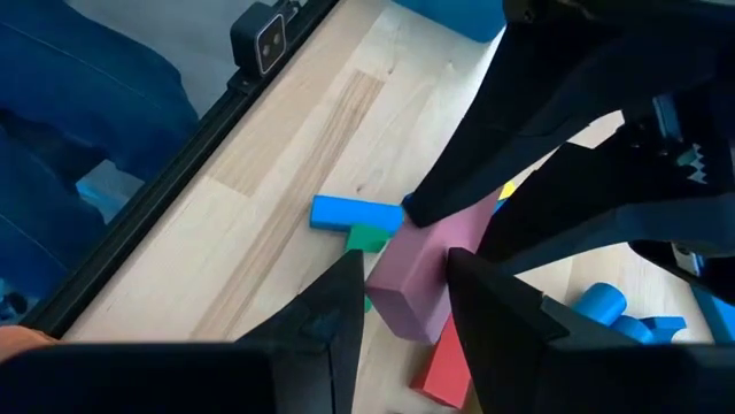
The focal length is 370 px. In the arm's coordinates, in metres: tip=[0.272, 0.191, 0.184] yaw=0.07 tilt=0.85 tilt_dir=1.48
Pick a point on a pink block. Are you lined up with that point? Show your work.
Pink block: pixel (407, 289)
Going straight down, the gripper lands at: (402, 269)
Error right in the image: about 0.001 m
Error up in the image: about -0.007 m
Image right, in the arm's axes = (cos(yaw), sin(yaw)) = (cos(0.07), sin(0.07)) = (0.998, 0.070)
Image up, in the arm's axes = (-sin(yaw), cos(yaw)) = (-0.070, 0.998)
Move = error right * image right + error up * image up = 0.001 * (0.998, 0.070) + (-0.007) * (-0.070, 0.998) = (0.001, -0.007) m
New position = tip + move = (0.272, 0.191) + (0.001, -0.007) = (0.273, 0.184) m
Length of the move = sqrt(0.001^2 + (-0.007)^2) = 0.007 m
Lined up (within 0.02 m)? 0.007 < 0.02, so yes
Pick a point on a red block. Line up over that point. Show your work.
Red block: pixel (440, 383)
Going straight down, the gripper lands at: (402, 269)
Error right in the image: about 0.068 m
Error up in the image: about -0.025 m
Image right, in the arm's axes = (cos(yaw), sin(yaw)) = (cos(0.07), sin(0.07)) = (0.998, 0.070)
Image up, in the arm's axes = (-sin(yaw), cos(yaw)) = (-0.070, 0.998)
Move = error right * image right + error up * image up = 0.068 * (0.998, 0.070) + (-0.025) * (-0.070, 0.998) = (0.070, -0.020) m
New position = tip + move = (0.272, 0.191) + (0.070, -0.020) = (0.342, 0.171) m
Length of the move = sqrt(0.070^2 + (-0.020)^2) = 0.073 m
Lined up already (within 0.02 m)? 0.073 >= 0.02, so no
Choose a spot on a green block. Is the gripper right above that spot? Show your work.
Green block: pixel (369, 237)
Going straight down, the gripper lands at: (402, 269)
Error right in the image: about 0.020 m (as if seen from straight overhead; perspective puts the point's pixel left of the landing spot)
Error up in the image: about 0.078 m
Image right, in the arm's axes = (cos(yaw), sin(yaw)) = (cos(0.07), sin(0.07)) = (0.998, 0.070)
Image up, in the arm's axes = (-sin(yaw), cos(yaw)) = (-0.070, 0.998)
Move = error right * image right + error up * image up = 0.020 * (0.998, 0.070) + 0.078 * (-0.070, 0.998) = (0.015, 0.079) m
New position = tip + move = (0.272, 0.191) + (0.015, 0.079) = (0.287, 0.270) m
Length of the move = sqrt(0.015^2 + 0.079^2) = 0.080 m
Lined up (within 0.02 m)? 0.080 >= 0.02, so no
